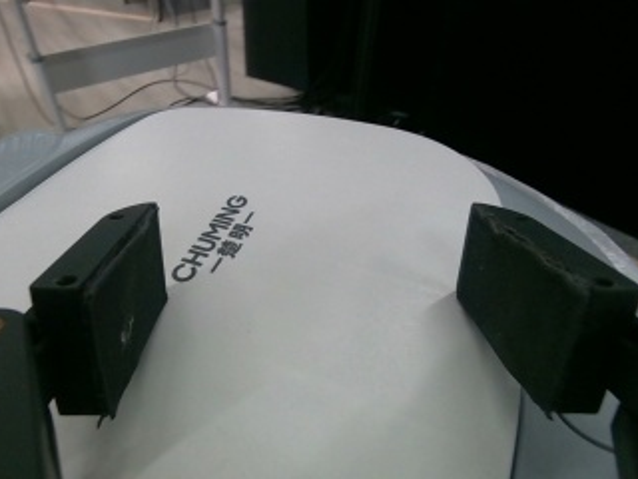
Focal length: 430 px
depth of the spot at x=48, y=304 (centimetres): 6.5
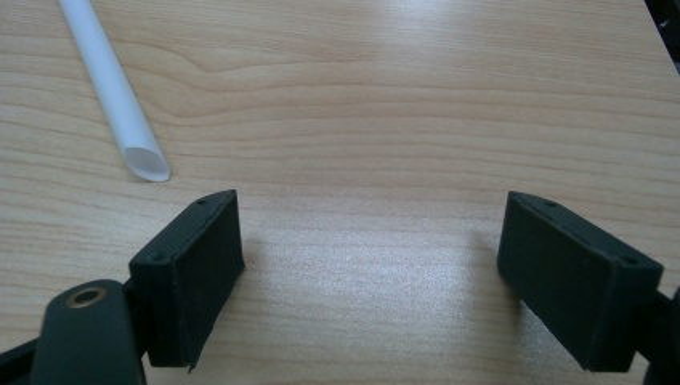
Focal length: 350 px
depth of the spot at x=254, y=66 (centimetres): 14.5
